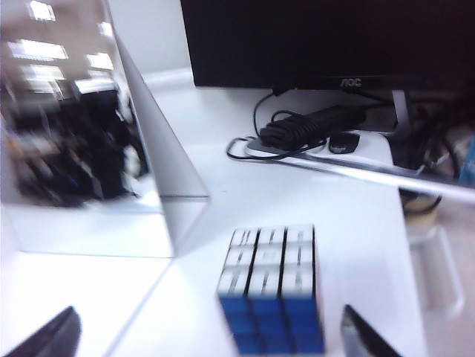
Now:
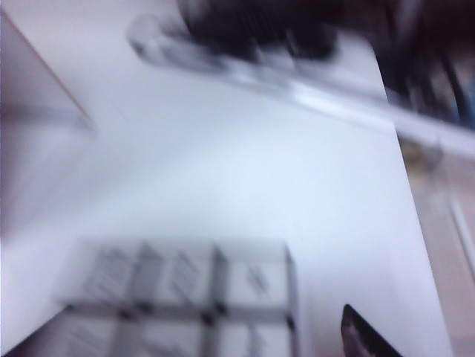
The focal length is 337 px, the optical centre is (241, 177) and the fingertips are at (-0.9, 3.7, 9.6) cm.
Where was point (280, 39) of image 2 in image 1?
[323, 143]
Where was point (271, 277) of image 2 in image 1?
[305, 233]
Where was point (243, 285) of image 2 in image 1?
[295, 236]
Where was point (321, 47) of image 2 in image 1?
[351, 146]
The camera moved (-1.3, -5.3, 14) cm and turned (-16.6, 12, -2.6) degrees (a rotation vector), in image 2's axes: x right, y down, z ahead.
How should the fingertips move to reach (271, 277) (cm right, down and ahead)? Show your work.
Same point in image 1: (305, 233)
Lens distortion: small
With the camera's turn undone = (305, 233) rotated by (16.6, -12, 2.6) degrees = (233, 135)
Disparity in y = 135 - 277 = -142 px
Pixels from centre = 135 - 177 = -42 px
Depth = (focal length · move down - pixels from centre · move ahead) / disparity = (337 · (-5.3) - (-42) · 14) / (-142) = (-1786.1 - (-588)) / (-142) = -1198.1 / (-142) = 8.4 cm
Right of the camera = (x - centre x) · depth / focal length = (271 - 241) · 8.4 / 337 = 0.7 cm
Down from the camera = (y - centre y) · depth / focal length = (277 - 177) · 8.4 / 337 = 2.5 cm
From the fingertips = (right, down, depth) - fingertips = (0.7, 2.5, 8.4) - (-0.9, 3.7, 9.6) = (1.6, -1.2, -1.2) cm
Between the fingers? maybe
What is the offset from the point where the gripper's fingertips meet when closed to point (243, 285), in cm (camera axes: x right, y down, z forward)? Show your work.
Same point in image 1: (295, 236)
Lens distortion: small
With the camera's turn undone = (295, 236) rotated by (16.6, -12, 2.6) degrees = (223, 138)
Disparity in y = 138 - 285 = -147 px
Pixels from centre = 138 - 177 = -39 px
Depth = (focal length · move down - pixels from centre · move ahead) / disparity = (337 · (-5.3) - (-39) · 14) / (-147) = (-1786.1 - (-546)) / (-147) = -1240.1 / (-147) = 8.4 cm
Right of the camera = (x - centre x) · depth / focal length = (243 - 241) · 8.4 / 337 = 0.0 cm
Down from the camera = (y - centre y) · depth / focal length = (285 - 177) · 8.4 / 337 = 2.7 cm
From the fingertips = (right, down, depth) - fingertips = (0.0, 2.7, 8.4) - (-0.9, 3.7, 9.6) = (0.9, -1.0, -1.2) cm
Between the fingers? maybe
